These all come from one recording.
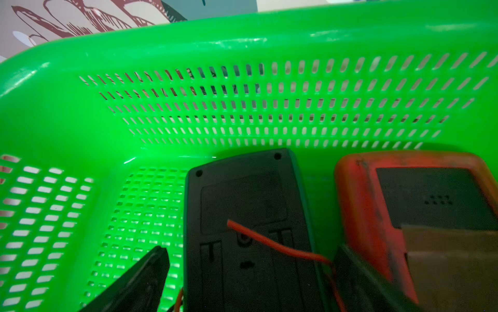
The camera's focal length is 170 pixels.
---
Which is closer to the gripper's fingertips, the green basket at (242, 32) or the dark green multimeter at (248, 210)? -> dark green multimeter
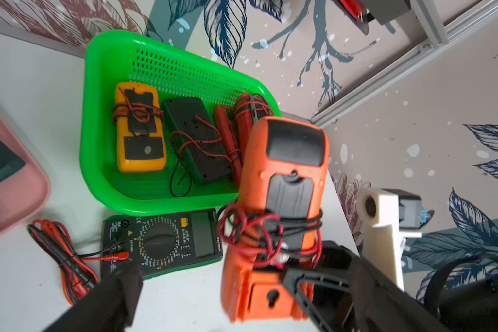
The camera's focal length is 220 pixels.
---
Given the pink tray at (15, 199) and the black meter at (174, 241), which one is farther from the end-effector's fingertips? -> pink tray
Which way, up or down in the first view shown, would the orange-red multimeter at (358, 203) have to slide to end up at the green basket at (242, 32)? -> up
